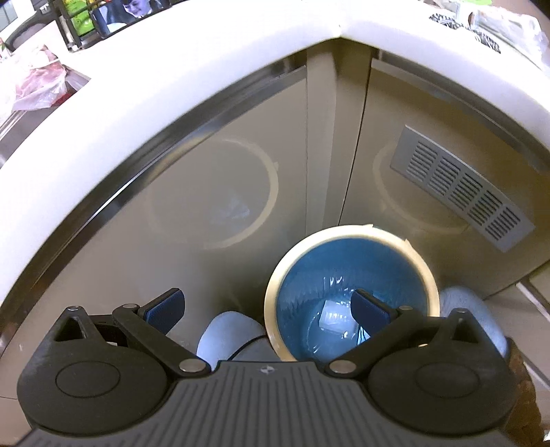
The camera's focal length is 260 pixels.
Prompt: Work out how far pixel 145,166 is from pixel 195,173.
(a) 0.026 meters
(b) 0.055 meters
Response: b

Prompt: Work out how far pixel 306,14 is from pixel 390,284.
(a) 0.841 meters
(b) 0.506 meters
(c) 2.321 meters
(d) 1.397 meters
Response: b

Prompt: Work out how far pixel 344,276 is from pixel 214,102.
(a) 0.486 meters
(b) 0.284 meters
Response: a

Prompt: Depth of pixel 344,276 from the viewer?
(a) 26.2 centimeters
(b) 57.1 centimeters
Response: b

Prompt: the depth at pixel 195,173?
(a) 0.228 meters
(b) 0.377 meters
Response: a

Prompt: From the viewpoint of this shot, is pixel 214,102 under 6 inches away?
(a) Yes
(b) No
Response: b

